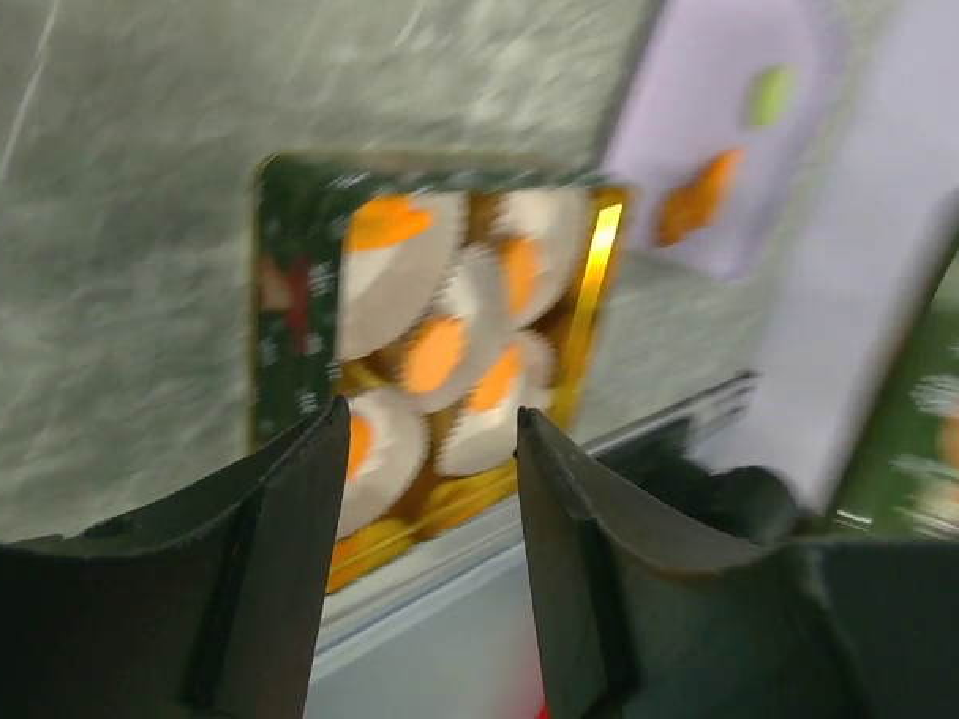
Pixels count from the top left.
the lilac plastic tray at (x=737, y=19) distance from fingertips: 0.389 m
